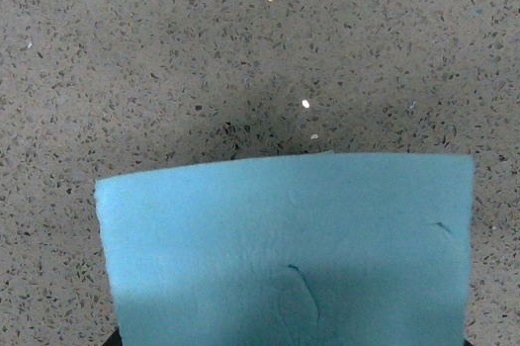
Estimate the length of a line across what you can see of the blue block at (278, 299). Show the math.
Real span ≈ 6.0 cm
Endpoints: (115, 299), (466, 299)
Span in pixels = 466 - 115 = 351 px
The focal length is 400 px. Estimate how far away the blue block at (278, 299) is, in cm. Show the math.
Distance from the camera = focal length × real span / span in pixels = 400 × 6.0 / 351 = 6.8 cm
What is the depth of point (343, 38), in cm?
17.8
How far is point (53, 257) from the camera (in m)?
0.181
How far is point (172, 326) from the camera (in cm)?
6.6
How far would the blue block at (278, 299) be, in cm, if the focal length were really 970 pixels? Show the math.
Distance from the camera = focal length × real span / span in pixels = 970 × 6.0 / 351 = 16.6 cm
